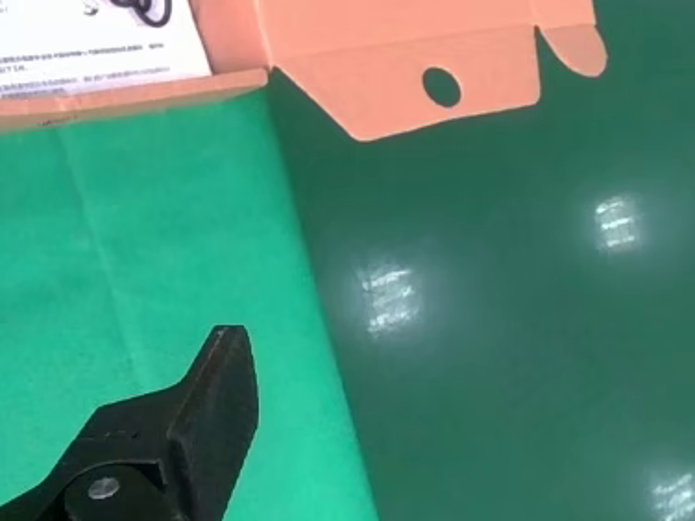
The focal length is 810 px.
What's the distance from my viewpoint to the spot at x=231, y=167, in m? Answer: The spot at x=231, y=167 sits about 0.422 m away.
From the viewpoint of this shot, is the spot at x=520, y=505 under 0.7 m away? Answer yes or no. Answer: Yes.
